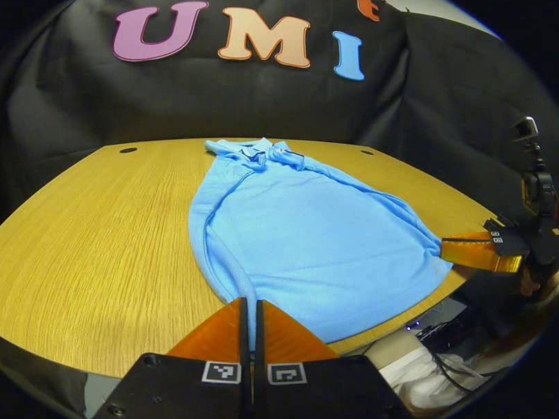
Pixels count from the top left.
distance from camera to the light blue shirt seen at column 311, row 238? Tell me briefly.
24.9 centimetres.
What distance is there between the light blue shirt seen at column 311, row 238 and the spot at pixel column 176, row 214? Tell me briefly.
Best guess: 17.0 centimetres.
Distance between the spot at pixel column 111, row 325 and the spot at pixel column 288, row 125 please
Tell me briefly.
~81.7 centimetres
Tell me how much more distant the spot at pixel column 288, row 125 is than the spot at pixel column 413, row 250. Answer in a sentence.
That's about 52.5 centimetres.
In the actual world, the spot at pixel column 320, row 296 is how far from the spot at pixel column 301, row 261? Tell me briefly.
Just about 4.9 centimetres.
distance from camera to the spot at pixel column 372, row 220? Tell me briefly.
29.9 centimetres from the camera.
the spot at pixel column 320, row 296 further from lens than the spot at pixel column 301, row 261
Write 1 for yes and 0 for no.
0
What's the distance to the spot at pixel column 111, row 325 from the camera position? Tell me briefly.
Depth: 10.8 centimetres.
